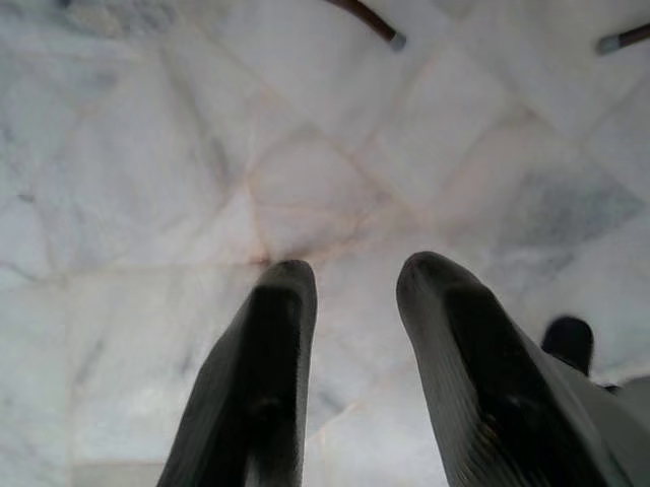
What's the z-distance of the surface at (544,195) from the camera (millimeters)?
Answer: approximately 666 millimetres
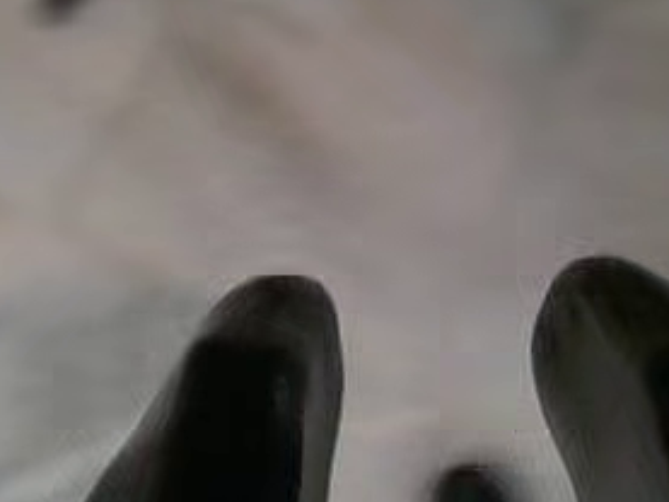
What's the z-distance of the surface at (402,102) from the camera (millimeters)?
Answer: approximately 746 millimetres
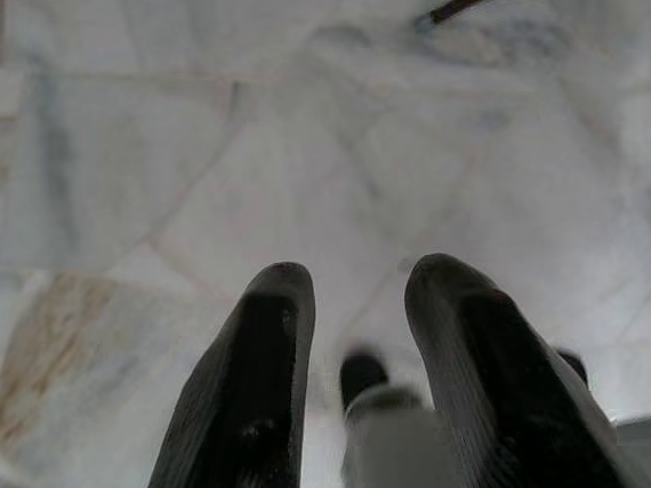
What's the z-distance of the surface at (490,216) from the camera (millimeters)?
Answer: approximately 684 millimetres
